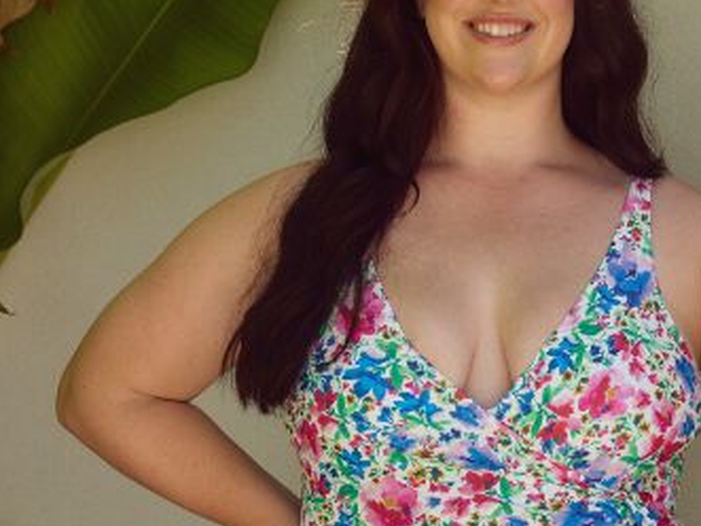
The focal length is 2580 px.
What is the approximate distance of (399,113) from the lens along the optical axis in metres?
3.18

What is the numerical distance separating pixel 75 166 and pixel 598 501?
1.53 m

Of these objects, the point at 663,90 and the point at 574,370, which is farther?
the point at 663,90

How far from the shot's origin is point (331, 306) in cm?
299

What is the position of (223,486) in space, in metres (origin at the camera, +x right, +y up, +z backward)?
(-0.17, -0.29, -3.34)

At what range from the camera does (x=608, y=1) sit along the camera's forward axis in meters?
3.20

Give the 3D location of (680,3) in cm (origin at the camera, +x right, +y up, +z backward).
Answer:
(49, 38, -381)

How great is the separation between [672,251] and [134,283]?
2.26 feet

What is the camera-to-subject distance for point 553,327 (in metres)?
2.95

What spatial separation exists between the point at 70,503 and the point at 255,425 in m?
0.38

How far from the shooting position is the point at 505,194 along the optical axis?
3.10m

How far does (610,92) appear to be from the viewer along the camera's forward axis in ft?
10.6

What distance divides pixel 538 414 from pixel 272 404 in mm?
331

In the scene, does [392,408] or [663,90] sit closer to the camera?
[392,408]

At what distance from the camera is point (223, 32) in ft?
12.8

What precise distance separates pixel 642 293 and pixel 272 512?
2.09 feet

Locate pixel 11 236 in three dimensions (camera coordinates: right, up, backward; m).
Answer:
(-0.52, 0.04, -3.99)

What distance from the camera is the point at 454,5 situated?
3088 mm

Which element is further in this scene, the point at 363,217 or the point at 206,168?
the point at 206,168

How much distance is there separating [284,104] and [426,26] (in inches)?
35.7

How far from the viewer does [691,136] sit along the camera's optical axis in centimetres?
378
